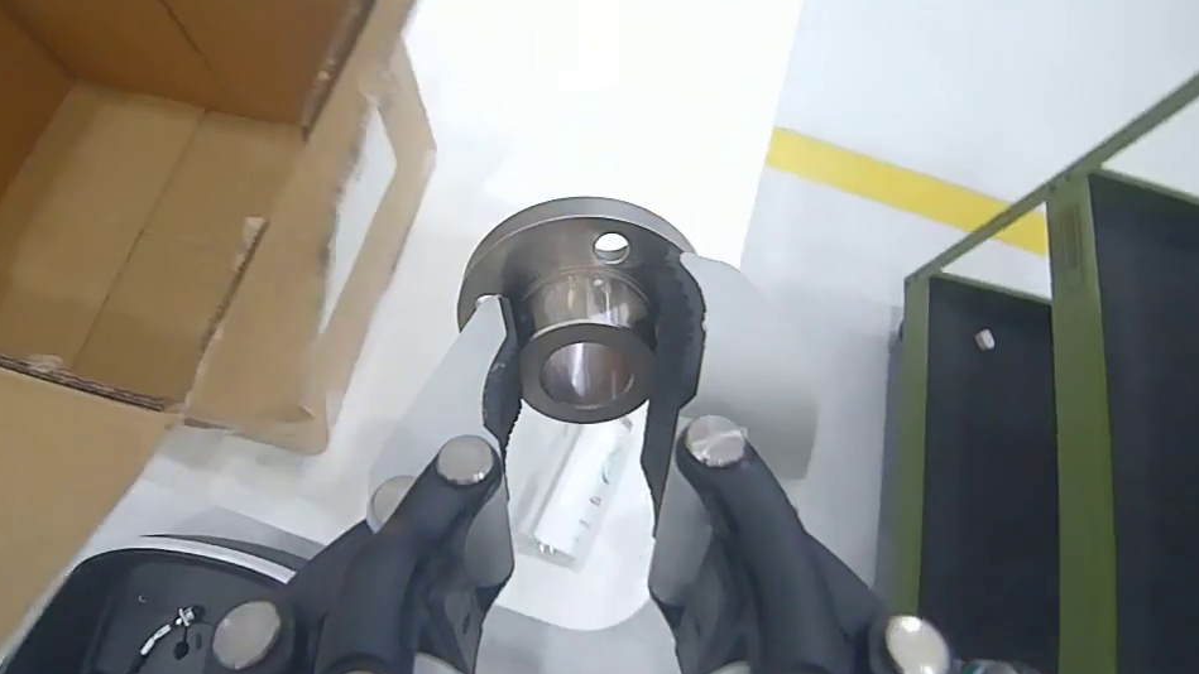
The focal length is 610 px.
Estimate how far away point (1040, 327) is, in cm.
101.8
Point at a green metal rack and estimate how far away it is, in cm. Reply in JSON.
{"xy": [1127, 497], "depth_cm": 58.0}
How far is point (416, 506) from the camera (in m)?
0.082
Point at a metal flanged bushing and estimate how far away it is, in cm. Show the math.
Pixel: (576, 270)
Edge pixels: (535, 409), (595, 198)
Size in the image = sqrt((595 - 535)^2 + (409 - 198)^2) = 219 px
Actual size ≈ 4.7 cm
Distance = focal length * actual size / size in the image = 610 * 4.7 / 219 = 13.1 cm
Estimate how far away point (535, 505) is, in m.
0.395
